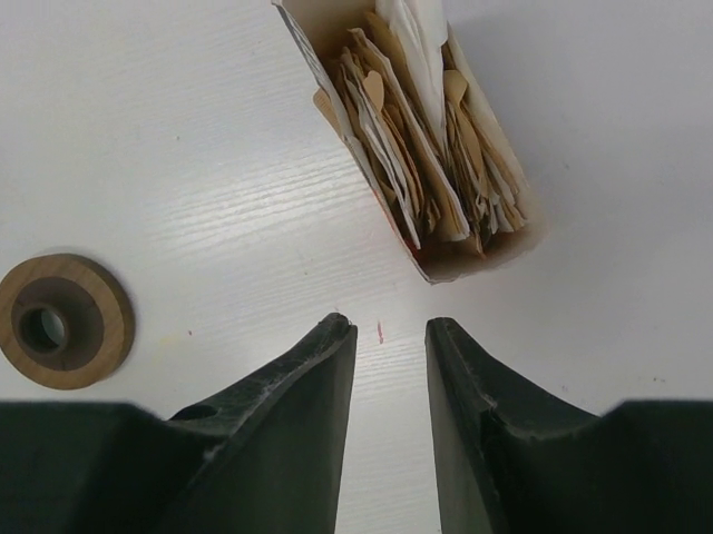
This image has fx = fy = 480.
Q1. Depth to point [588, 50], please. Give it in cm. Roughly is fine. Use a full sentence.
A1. The range from the camera to point [588, 50] is 29 cm.

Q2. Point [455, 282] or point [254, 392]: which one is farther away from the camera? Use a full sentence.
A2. Ranking point [455, 282] and point [254, 392] by depth, the farther comes out as point [455, 282].

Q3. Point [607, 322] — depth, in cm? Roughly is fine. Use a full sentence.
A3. The distance from the camera to point [607, 322] is 32 cm.

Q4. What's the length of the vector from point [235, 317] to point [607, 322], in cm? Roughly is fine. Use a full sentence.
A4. The real-world distance between point [235, 317] and point [607, 322] is approximately 26 cm.

